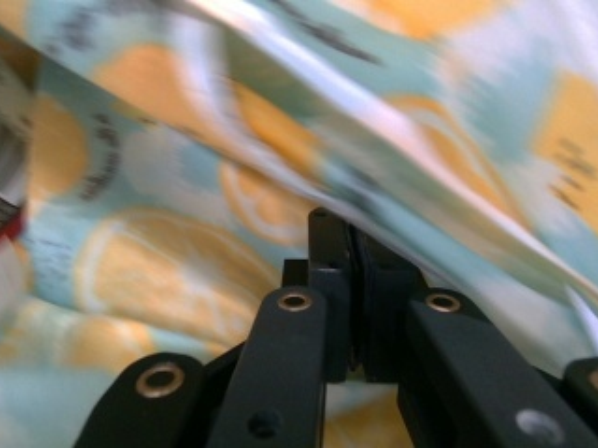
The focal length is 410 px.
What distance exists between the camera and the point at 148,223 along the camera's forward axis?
0.101 metres

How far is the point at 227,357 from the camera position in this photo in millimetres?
66

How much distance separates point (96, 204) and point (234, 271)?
0.122 ft

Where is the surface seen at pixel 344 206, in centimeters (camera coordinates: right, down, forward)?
(1.1, -0.4, 9.7)

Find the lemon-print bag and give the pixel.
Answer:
(195, 271)

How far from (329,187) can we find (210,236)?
32 millimetres

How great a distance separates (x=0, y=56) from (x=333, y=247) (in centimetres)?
9.8

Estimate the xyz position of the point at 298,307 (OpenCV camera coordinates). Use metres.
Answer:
(0.000, 0.014, 0.070)

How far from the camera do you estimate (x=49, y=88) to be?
11.9 cm

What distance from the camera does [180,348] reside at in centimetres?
9.3

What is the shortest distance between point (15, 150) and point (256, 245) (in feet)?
0.223

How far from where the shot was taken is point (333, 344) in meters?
0.077

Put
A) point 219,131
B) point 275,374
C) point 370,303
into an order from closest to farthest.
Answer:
point 275,374 → point 370,303 → point 219,131

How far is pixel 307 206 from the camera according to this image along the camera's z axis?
0.340ft

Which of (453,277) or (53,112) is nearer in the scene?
(453,277)

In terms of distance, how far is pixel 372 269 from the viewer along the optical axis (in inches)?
3.04

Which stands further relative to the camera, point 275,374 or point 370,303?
point 370,303

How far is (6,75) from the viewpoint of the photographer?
106mm
